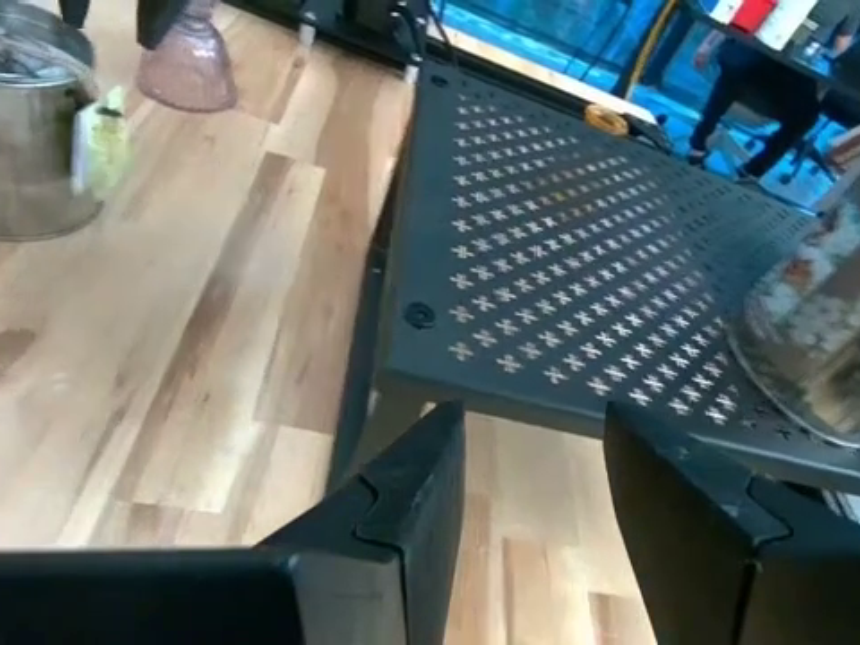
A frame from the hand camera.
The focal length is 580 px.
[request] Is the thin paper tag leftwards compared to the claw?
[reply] Yes.
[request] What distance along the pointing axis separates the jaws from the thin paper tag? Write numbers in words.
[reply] Two hundred eight millimetres.
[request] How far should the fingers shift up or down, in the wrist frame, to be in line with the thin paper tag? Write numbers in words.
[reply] Up thirty-eight millimetres.
